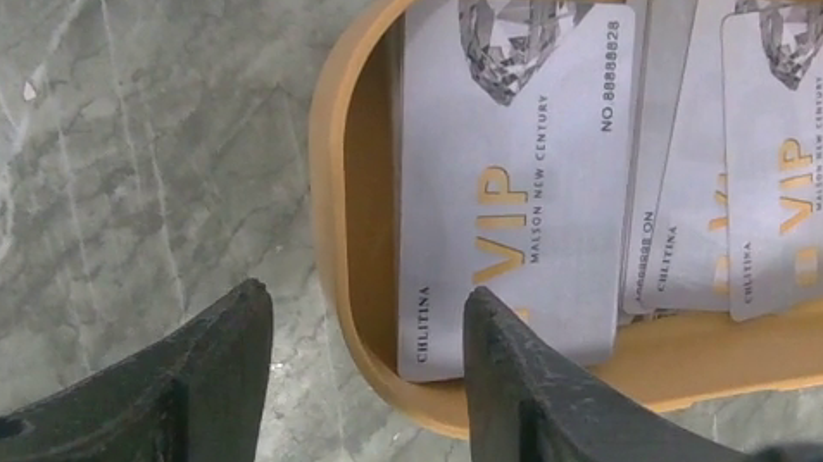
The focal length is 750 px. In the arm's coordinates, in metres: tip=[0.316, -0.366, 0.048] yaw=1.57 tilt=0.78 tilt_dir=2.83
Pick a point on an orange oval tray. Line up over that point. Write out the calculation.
Orange oval tray: at (332, 206)
Where the gripper would land: (343, 273)
Offset right in the picture ~ -0.007 m
Offset up in the picture ~ 0.019 m
Picture right, in the arm's axes = (cos(yaw), sin(yaw)) = (cos(1.57), sin(1.57)) = (0.001, 1.000)
Picture up, in the arm's axes = (-sin(yaw), cos(yaw)) = (-1.000, 0.001)
Move = offset right * picture right + offset up * picture up = -0.007 * (0.001, 1.000) + 0.019 * (-1.000, 0.001) = (-0.019, -0.007) m
New position = tip + move = (0.316, -0.366) + (-0.019, -0.007) = (0.297, -0.373) m
Distance to move = sqrt((-0.019)**2 + (-0.007)**2) = 0.02025 m
Lined up before the move (within 0.02 m)? 0.02025 >= 0.02, so no
